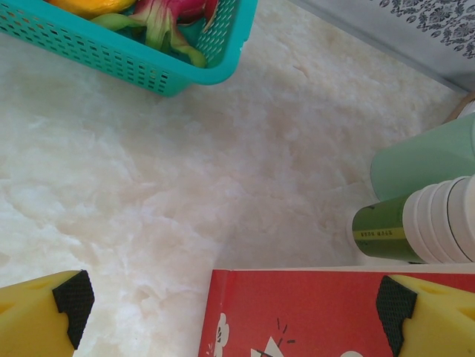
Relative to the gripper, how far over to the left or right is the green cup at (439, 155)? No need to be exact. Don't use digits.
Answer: Right: twenty-four centimetres.
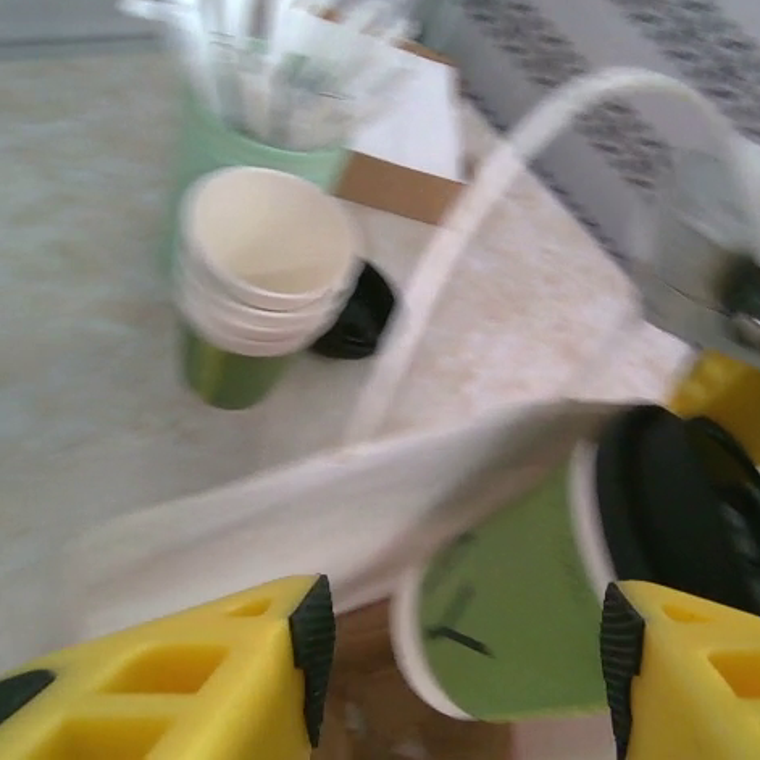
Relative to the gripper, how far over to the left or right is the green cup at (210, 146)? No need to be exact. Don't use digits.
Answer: Left: fifteen centimetres.
